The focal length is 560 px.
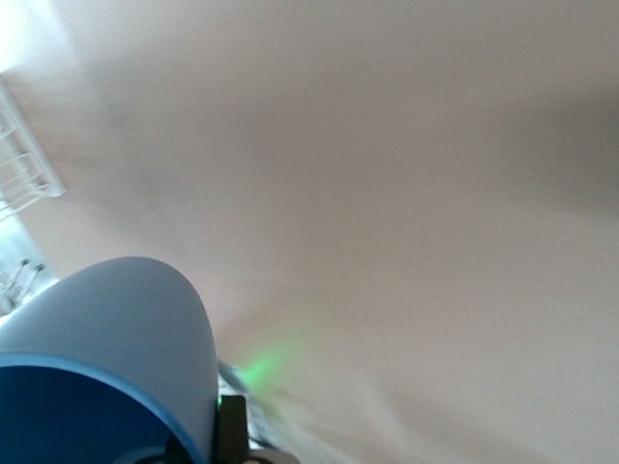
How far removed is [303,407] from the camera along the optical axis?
0.82 metres

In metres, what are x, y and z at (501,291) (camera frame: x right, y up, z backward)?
(0.143, -0.045, -0.433)

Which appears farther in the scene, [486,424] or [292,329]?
[292,329]

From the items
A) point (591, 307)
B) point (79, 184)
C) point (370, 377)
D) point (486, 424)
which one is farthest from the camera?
point (79, 184)

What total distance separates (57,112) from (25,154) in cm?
27.2

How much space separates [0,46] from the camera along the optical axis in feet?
2.53

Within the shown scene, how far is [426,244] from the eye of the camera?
454 mm

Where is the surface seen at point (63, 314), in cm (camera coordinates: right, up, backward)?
(-5.9, -2.0, -12.7)

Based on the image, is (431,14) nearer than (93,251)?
Yes

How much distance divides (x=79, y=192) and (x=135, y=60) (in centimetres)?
42.5

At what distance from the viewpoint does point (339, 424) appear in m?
0.78

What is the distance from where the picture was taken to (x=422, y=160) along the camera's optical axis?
40.5 centimetres

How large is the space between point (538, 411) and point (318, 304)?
9.36 inches

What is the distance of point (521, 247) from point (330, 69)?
0.18 m

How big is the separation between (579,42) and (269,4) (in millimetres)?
214

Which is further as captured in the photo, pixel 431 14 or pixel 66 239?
pixel 66 239

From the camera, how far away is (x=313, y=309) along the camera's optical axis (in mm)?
630

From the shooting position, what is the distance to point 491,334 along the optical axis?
46.9cm

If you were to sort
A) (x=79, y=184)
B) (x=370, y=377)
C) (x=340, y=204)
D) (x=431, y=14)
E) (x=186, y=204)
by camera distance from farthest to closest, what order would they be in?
(x=79, y=184)
(x=186, y=204)
(x=370, y=377)
(x=340, y=204)
(x=431, y=14)

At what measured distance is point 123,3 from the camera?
52.0 cm

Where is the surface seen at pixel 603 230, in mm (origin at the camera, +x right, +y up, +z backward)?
(176, 1, -350)

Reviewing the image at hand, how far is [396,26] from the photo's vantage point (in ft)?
1.16

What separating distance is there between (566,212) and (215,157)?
34.7cm
